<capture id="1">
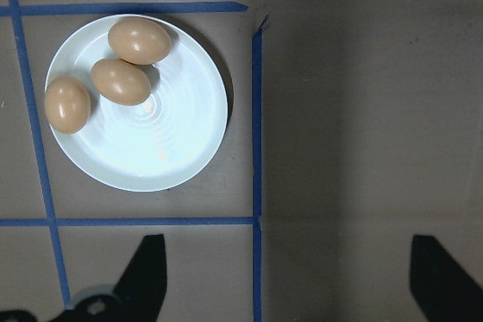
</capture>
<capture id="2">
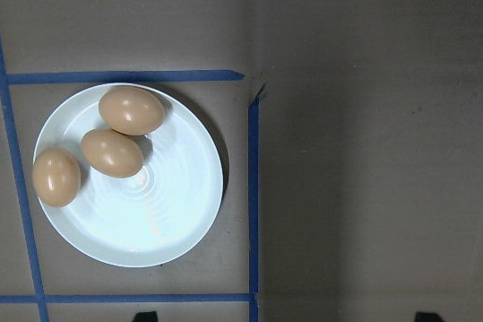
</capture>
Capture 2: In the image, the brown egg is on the left.
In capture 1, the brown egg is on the left.
